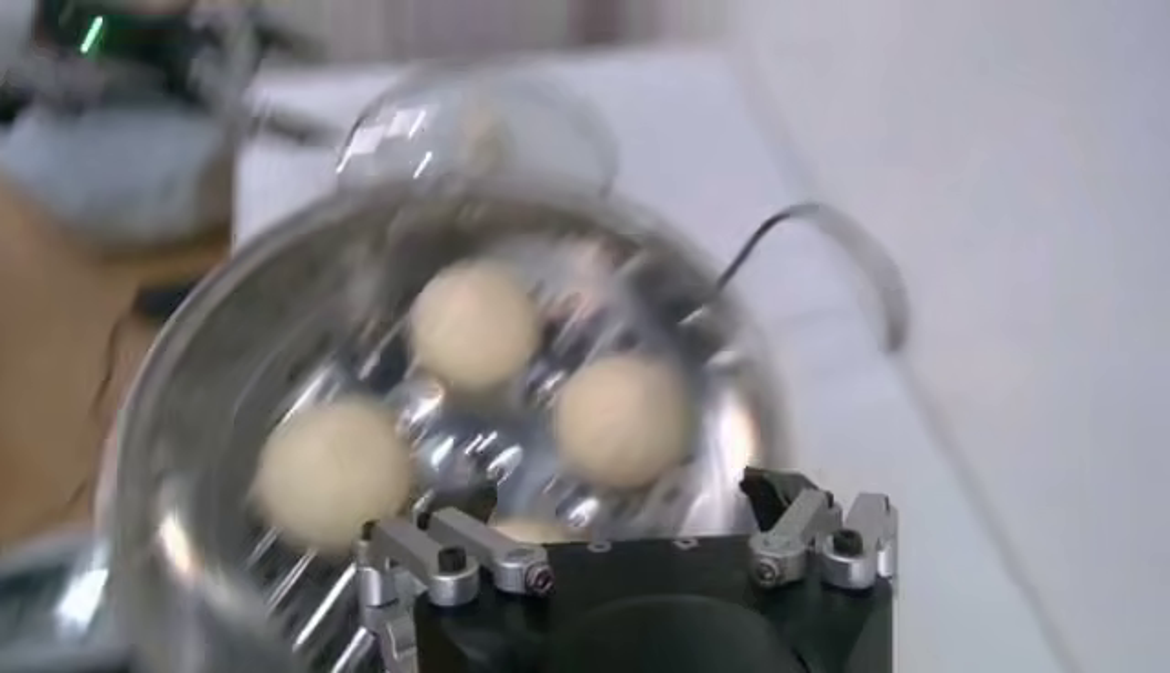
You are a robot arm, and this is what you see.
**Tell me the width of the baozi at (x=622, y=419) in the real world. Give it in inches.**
I'd estimate 2.8 inches.

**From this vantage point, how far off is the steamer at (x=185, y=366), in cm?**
It's about 29.0 centimeters away.

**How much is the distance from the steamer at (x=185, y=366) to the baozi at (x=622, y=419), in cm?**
I get 21.5 centimeters.

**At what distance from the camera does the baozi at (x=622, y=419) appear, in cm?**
30.3 centimeters, roughly.

